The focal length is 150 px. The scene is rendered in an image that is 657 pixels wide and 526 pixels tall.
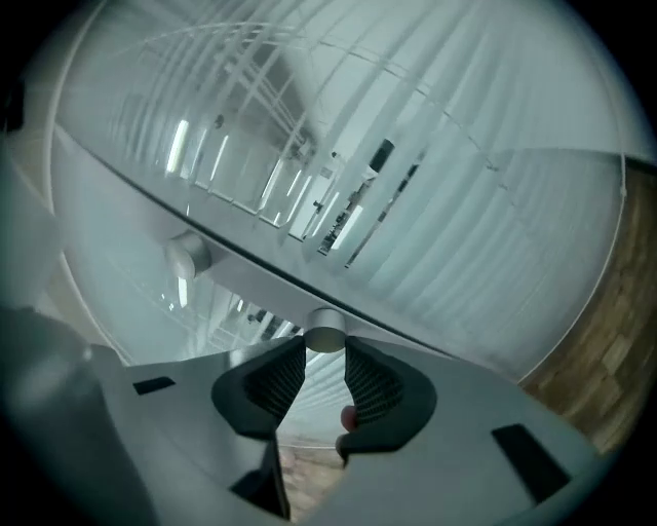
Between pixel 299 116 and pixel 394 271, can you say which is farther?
pixel 394 271

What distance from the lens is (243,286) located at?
0.331 feet

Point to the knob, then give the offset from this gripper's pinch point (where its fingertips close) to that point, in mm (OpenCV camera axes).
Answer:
(323, 332), offset (5, -5, -8)

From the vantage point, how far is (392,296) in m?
0.123

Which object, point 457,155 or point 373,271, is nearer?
point 457,155

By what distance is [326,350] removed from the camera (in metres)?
0.100

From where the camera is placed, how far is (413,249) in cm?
9.9

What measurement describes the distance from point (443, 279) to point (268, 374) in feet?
0.445

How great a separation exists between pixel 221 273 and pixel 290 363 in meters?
0.077

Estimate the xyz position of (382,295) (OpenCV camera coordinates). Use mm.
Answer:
(46, 29, 123)

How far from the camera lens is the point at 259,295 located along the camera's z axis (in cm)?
10.3

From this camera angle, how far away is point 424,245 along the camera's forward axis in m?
0.097

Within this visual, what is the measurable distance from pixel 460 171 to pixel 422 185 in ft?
0.099

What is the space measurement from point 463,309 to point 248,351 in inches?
7.49

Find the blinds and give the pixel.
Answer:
(493, 144)

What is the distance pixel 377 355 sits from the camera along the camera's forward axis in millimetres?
69

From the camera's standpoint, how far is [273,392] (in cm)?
6.4

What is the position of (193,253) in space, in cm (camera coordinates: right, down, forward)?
(-8.9, -0.5, 8.4)
